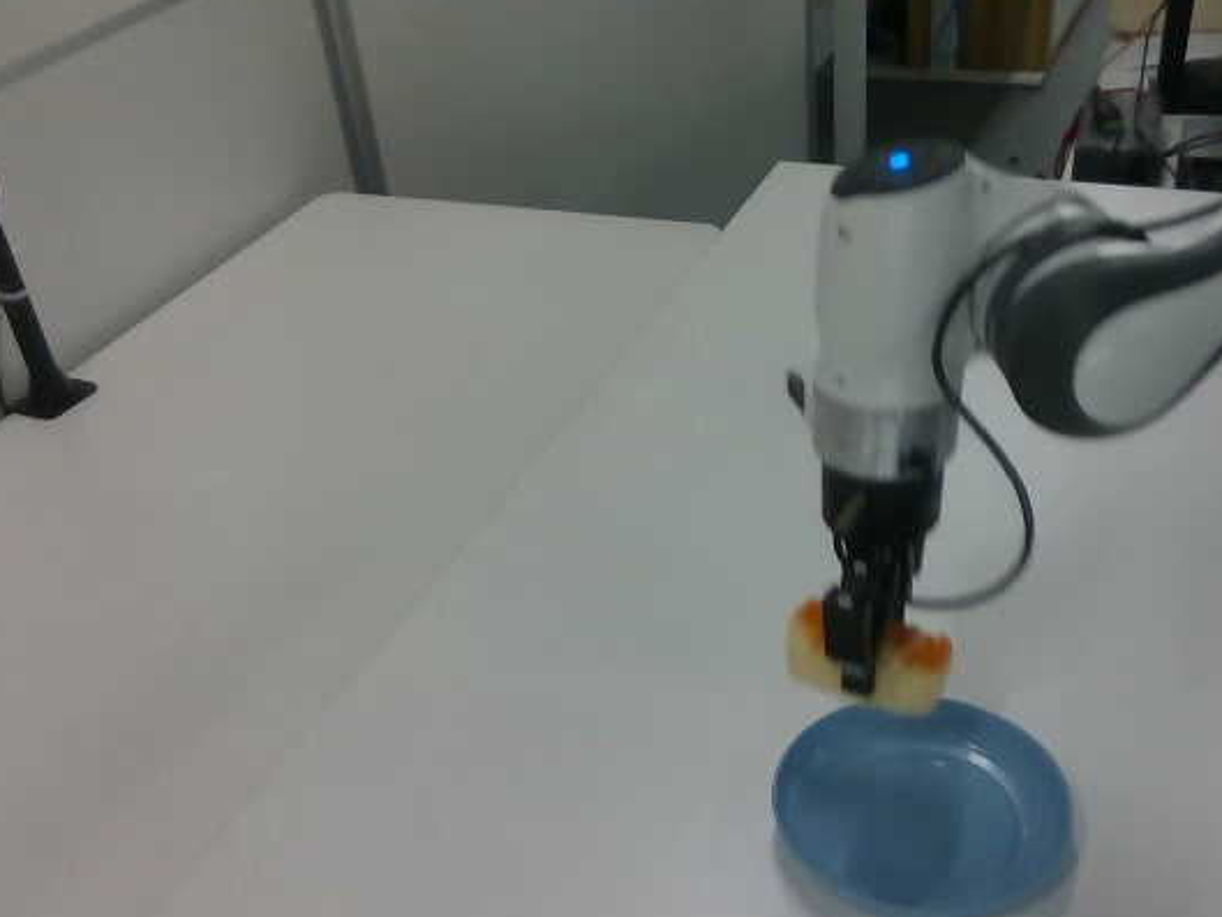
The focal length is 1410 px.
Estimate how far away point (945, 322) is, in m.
0.763
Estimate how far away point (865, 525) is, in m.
0.841
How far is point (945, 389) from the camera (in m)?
0.791
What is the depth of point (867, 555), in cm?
85.2
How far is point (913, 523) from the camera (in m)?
0.841
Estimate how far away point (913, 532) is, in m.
0.845
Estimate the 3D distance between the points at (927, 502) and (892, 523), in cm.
2.5
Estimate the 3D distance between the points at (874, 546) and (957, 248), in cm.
19.1
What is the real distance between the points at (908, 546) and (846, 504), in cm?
4.7
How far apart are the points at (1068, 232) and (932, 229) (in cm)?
7.1
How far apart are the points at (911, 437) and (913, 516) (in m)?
0.061
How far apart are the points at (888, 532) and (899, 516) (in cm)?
1.3
